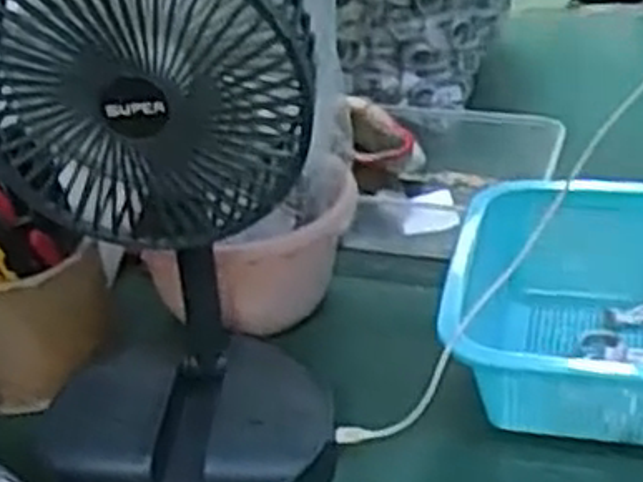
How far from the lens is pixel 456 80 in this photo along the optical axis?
0.95 m

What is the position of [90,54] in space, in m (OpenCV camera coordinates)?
(-0.101, -0.082, 0.485)

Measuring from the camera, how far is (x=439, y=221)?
31.84 inches

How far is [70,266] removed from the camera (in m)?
0.66

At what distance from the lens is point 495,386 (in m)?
0.61

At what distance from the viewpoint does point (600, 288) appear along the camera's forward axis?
72.6 cm

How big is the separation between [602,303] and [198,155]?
307 mm

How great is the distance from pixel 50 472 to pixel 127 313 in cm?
17.8

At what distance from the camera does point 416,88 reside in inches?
36.78

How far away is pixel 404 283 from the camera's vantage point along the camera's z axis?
77.1 centimetres

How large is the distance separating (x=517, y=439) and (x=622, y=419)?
5.6 centimetres

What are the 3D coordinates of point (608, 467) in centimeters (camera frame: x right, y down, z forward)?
(15.3, 12.1, 60.9)

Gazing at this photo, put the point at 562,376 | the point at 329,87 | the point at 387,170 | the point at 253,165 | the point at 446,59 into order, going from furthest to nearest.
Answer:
1. the point at 446,59
2. the point at 387,170
3. the point at 329,87
4. the point at 562,376
5. the point at 253,165

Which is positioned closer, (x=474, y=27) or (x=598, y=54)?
(x=474, y=27)

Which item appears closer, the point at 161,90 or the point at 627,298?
the point at 161,90

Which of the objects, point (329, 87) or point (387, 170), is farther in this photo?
point (387, 170)

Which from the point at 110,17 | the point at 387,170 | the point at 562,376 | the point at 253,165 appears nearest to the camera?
the point at 110,17

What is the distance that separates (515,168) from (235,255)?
0.36 metres

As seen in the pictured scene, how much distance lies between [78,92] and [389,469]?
26.4cm

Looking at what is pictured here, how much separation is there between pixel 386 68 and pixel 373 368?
31.3 centimetres

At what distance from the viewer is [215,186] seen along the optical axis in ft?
1.79

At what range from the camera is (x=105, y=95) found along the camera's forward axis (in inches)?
19.34

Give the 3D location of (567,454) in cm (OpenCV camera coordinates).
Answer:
(13.2, 11.5, 61.5)
